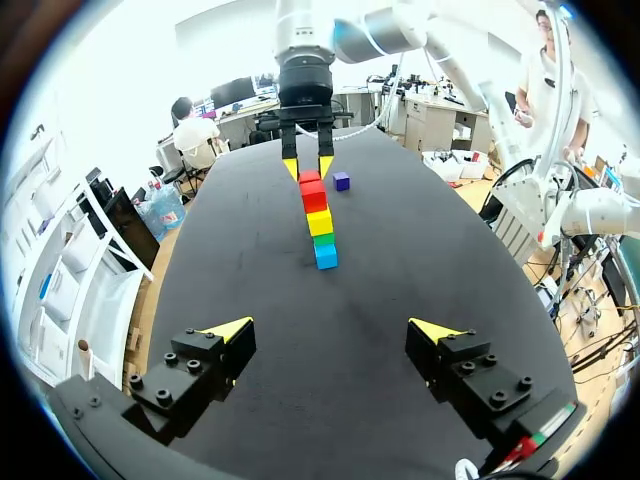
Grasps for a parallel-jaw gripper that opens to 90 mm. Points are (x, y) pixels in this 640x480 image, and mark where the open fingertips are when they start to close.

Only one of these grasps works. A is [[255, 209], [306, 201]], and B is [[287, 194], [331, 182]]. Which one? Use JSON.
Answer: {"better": "B", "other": "finger_hits_object"}

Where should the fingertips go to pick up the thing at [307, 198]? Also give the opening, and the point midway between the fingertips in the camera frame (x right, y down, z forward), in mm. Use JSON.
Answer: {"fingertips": [[295, 207], [332, 201]], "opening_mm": 53, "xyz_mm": [-22, -57, 292]}

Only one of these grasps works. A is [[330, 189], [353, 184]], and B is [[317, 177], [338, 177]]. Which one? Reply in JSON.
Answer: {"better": "A", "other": "misses"}

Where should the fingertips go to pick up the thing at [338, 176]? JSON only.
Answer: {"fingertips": [[330, 187], [351, 182]]}

